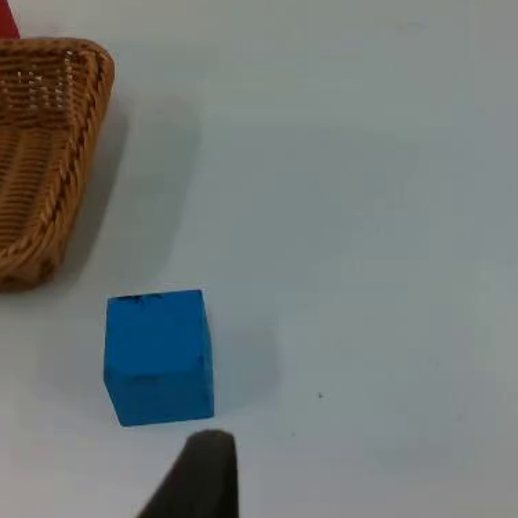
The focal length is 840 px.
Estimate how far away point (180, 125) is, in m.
0.594
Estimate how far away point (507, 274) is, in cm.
48.6
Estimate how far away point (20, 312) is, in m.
0.491
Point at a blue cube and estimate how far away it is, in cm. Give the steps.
Location: (156, 362)
Edge pixels: (151, 295), (162, 422)
Size in pixels = sqrt((162 - 151)^2 + (422 - 295)^2) = 127 px
Actual size: about 6.5 cm
Depth = focal length * actual size / size in pixels = 840 * 6.5 / 127 = 43.0 cm
